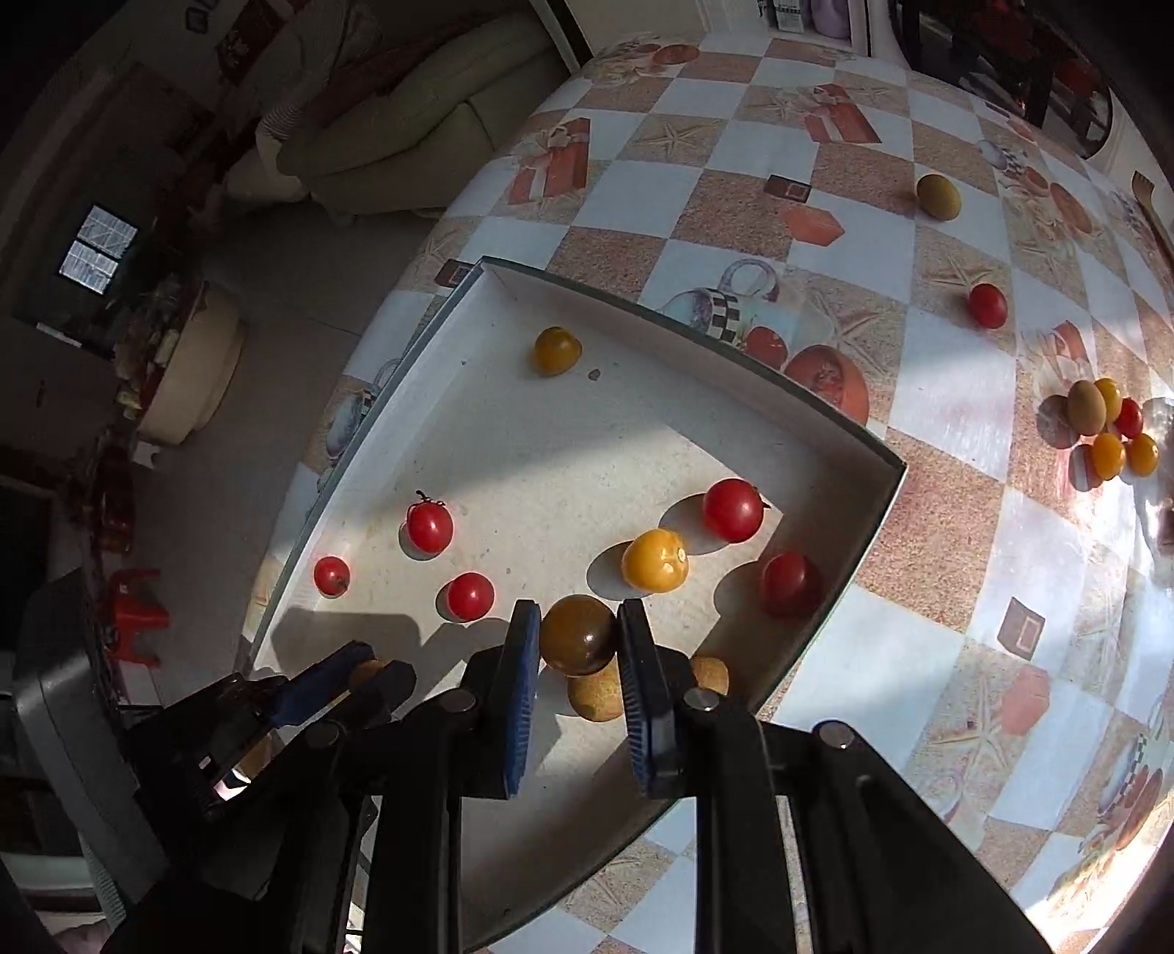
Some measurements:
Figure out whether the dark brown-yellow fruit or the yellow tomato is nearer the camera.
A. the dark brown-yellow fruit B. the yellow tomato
A
